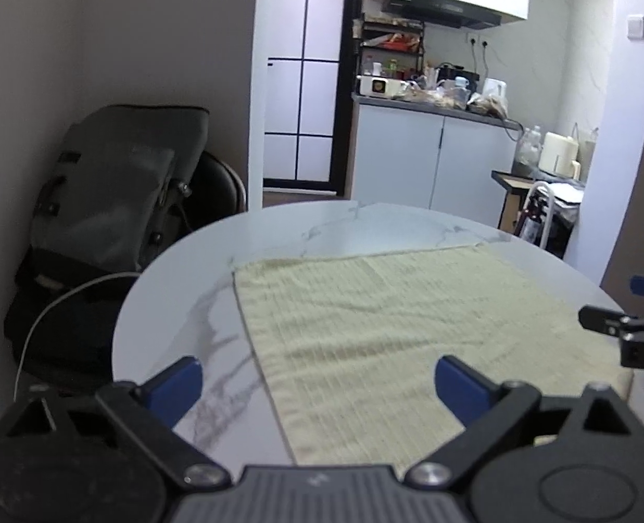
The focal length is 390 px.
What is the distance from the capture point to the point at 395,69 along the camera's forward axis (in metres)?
2.23

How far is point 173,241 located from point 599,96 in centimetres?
261.7

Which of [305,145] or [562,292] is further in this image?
[305,145]

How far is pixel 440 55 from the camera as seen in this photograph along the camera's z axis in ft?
7.33

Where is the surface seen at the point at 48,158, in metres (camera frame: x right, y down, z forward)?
(-0.649, -0.250, 0.724)

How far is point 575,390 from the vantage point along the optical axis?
260 mm

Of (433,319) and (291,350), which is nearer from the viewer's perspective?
(291,350)

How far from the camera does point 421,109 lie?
77.43 inches

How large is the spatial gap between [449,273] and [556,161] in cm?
204.0

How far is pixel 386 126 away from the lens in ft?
6.71

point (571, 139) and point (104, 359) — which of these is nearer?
point (104, 359)

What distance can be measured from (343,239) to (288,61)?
231.0 centimetres

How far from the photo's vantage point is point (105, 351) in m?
0.58

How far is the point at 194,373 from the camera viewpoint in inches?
5.08

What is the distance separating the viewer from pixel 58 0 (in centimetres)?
59.3

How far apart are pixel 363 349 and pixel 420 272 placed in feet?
0.52

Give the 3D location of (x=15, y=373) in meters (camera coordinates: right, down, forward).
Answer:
(-0.681, 0.245, 0.627)

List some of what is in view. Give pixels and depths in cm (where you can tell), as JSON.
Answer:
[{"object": "pale yellow towel", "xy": [400, 330], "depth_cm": 32.7}, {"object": "grey backpack", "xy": [114, 194], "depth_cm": 68.1}, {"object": "round white marble table", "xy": [301, 231], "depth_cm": 50.3}, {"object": "dark chair", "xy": [218, 189], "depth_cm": 82.4}, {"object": "white cable", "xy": [66, 295]}]
